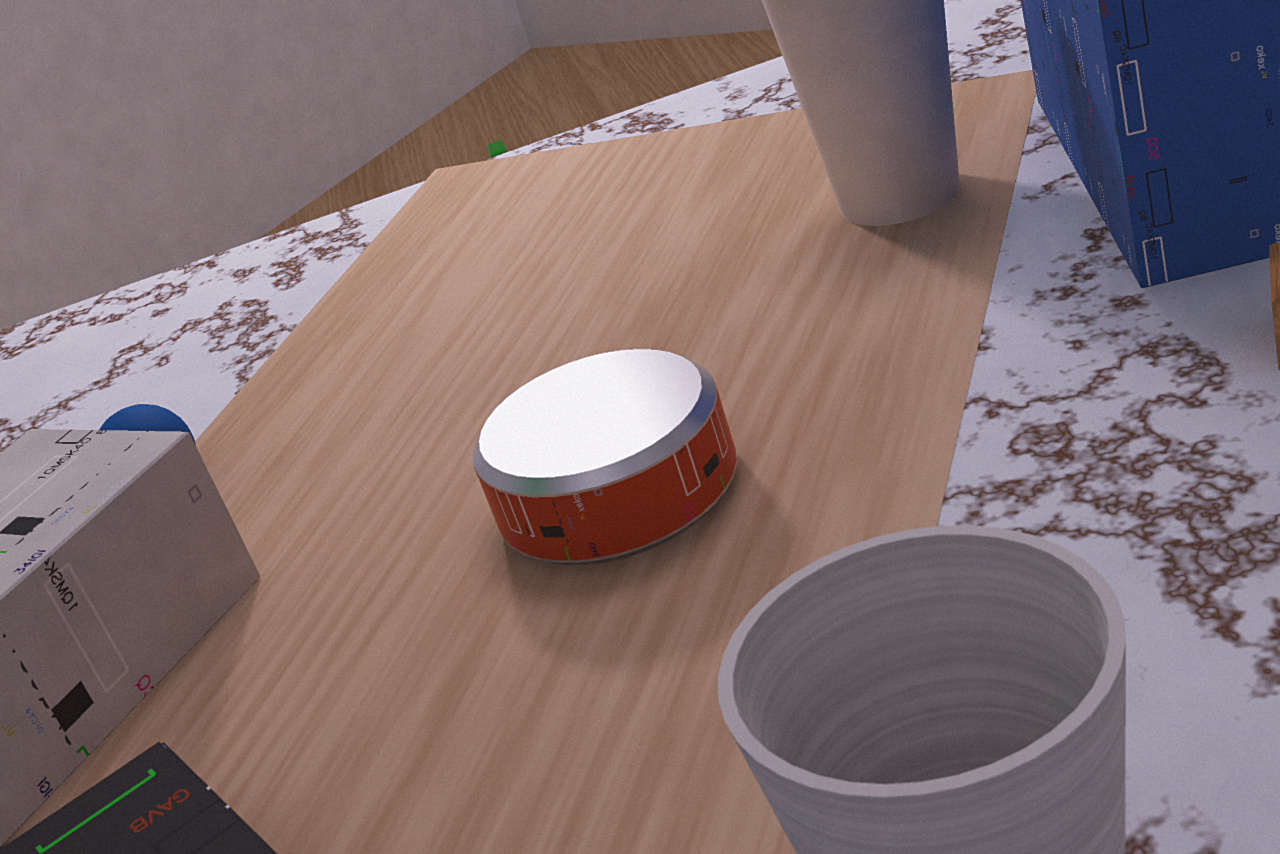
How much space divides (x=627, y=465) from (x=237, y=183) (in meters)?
3.11

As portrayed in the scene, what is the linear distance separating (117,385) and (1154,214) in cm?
47.7

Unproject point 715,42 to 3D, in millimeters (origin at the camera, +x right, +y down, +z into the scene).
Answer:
(174, -888, 3764)

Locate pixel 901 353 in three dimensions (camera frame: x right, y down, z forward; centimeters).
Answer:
(9.4, -2.6, 58.6)

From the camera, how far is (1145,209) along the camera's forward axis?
561mm

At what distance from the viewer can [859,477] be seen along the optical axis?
0.53 m

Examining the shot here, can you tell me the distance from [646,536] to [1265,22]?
0.853 ft

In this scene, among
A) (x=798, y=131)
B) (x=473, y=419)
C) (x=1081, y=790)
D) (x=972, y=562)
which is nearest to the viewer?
(x=1081, y=790)

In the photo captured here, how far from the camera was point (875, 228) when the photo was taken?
680 millimetres

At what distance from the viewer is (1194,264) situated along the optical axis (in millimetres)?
571

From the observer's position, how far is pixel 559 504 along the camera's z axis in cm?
51.1

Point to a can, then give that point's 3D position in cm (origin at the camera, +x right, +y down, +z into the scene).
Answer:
(605, 457), at (-1.1, 1.0, 51.2)

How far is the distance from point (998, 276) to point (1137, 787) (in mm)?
273

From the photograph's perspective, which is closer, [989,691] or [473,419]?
[989,691]

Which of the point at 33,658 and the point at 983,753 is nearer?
the point at 983,753

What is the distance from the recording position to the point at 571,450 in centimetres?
52.2

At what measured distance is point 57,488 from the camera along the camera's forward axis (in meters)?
0.54

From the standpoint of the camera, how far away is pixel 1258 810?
36.7cm
